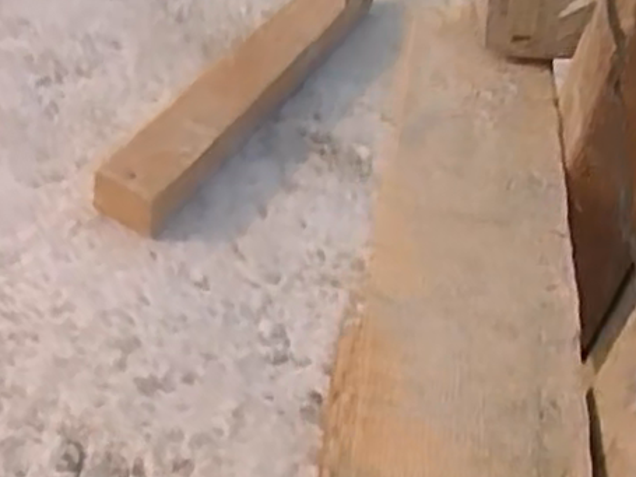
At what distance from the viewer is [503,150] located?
0.328 metres

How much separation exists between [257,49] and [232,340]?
265 millimetres

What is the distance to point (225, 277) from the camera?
621 mm

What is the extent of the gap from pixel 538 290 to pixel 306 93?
1.675 feet

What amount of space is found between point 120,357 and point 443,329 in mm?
344

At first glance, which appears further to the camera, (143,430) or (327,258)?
(327,258)

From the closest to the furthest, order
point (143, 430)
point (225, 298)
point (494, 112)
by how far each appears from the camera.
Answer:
point (494, 112) < point (143, 430) < point (225, 298)

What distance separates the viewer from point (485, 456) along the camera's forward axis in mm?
230

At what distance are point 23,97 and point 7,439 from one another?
0.322m

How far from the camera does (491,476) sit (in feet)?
0.741

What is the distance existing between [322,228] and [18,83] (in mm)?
290

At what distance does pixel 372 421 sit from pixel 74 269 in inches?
16.39

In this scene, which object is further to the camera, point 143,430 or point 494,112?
point 143,430

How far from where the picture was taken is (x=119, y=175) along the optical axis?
62.6cm

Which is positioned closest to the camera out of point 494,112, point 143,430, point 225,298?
point 494,112

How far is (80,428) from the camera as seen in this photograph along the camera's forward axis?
52.5 cm

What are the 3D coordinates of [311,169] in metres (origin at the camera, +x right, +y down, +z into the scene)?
(-0.007, -0.052, 0.703)

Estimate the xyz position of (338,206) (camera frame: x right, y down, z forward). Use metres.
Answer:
(0.014, -0.024, 0.683)

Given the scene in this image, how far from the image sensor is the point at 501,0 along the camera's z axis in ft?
1.178

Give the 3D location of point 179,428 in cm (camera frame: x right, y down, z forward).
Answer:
(-8.1, 10.9, 53.1)

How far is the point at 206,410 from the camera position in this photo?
54.1 cm

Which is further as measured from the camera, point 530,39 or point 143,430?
point 143,430

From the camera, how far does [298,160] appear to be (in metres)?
0.707
